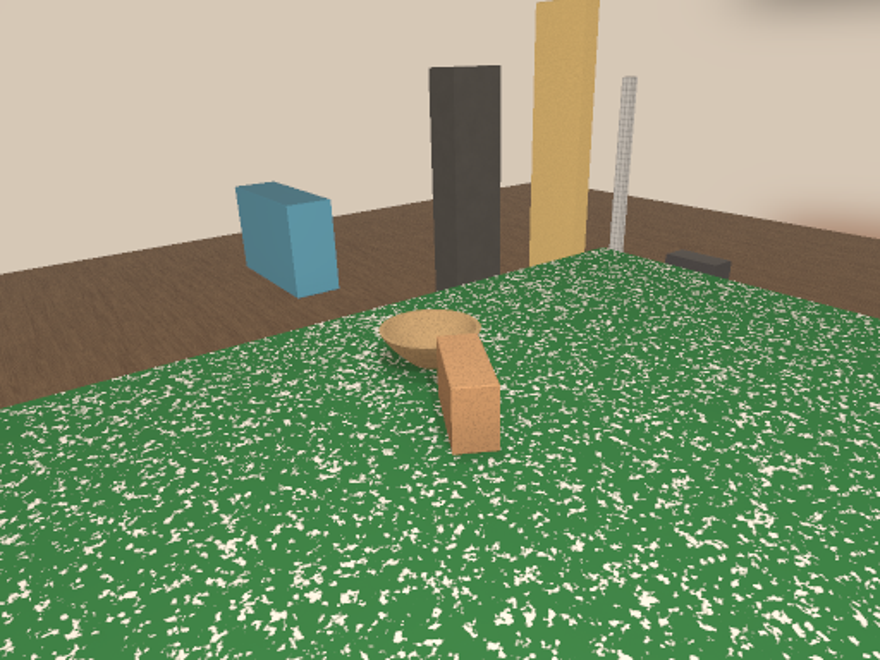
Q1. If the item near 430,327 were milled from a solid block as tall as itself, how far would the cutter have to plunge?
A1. approx. 1.0 inches

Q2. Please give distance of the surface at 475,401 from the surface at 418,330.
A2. approx. 6.9 inches

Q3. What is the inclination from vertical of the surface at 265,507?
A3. approx. 90°

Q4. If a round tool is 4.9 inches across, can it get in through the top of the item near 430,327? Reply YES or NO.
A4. NO

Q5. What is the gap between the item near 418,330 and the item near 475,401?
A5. approx. 0.7 inches

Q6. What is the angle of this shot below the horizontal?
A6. approx. 23°

